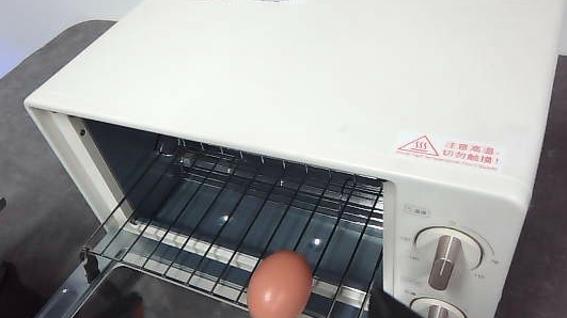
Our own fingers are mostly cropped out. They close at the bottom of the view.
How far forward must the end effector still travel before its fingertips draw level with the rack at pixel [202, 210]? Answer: Roughly 14.9 inches.
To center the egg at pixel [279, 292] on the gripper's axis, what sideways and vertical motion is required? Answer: Right by 0.7 inches, down by 4.9 inches.
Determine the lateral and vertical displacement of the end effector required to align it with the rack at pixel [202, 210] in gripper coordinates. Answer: Left by 2.3 inches, down by 5.5 inches.
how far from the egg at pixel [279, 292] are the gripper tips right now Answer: Roughly 9.1 inches.
